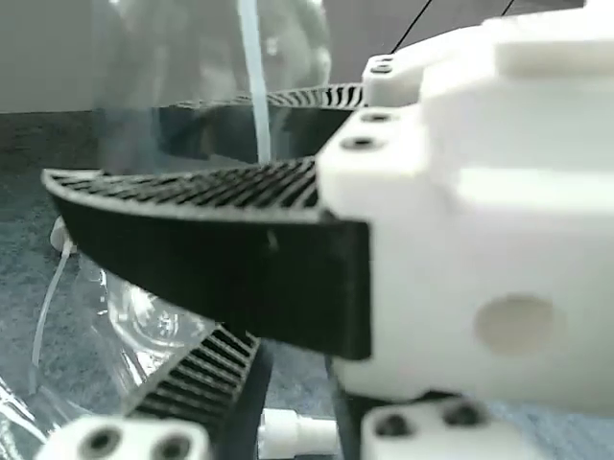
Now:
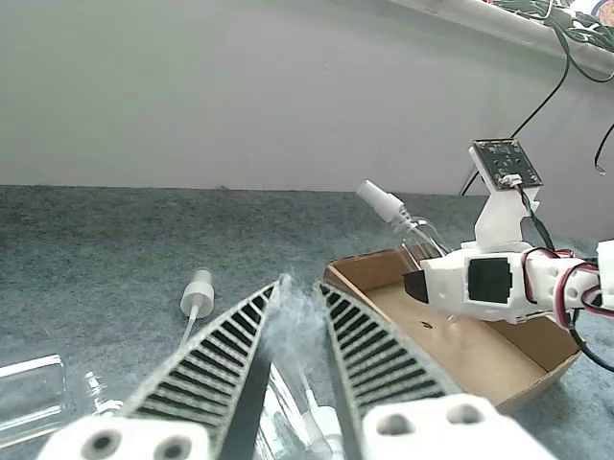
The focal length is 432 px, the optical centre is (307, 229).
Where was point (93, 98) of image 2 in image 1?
out of view
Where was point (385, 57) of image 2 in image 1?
out of view
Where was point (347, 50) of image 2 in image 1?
out of view
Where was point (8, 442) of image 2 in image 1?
out of view
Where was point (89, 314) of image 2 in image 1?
out of view
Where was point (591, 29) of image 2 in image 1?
out of view
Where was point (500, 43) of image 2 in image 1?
out of view
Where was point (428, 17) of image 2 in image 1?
out of view
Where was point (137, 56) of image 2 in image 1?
out of view
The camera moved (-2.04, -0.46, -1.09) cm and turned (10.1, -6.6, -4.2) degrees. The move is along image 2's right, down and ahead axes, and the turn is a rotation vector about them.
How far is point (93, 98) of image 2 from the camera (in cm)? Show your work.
Same point in image 1: out of view, so can't triangulate
Estimated depth ≈ 40.4 cm
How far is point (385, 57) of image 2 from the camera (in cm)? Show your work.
Same point in image 1: out of view, so can't triangulate
Estimated depth ≈ 51.6 cm
